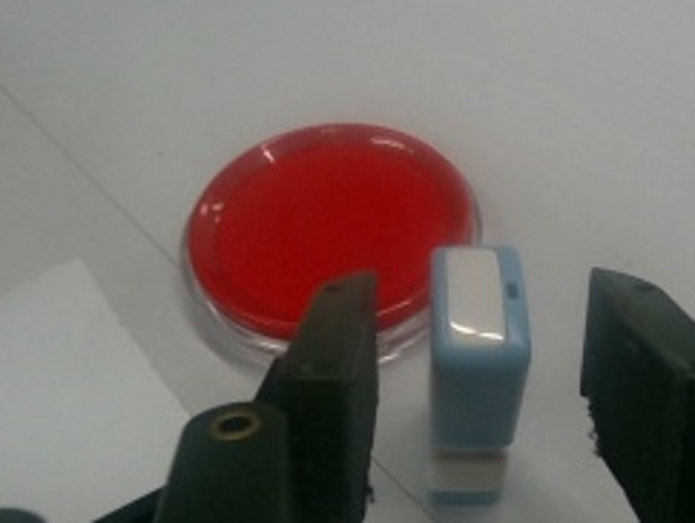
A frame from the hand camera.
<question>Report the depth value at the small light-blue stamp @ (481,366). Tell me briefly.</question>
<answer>Approximately 8.6 cm.</answer>
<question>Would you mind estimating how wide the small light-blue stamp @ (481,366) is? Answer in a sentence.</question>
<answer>It measures about 1.3 cm.</answer>
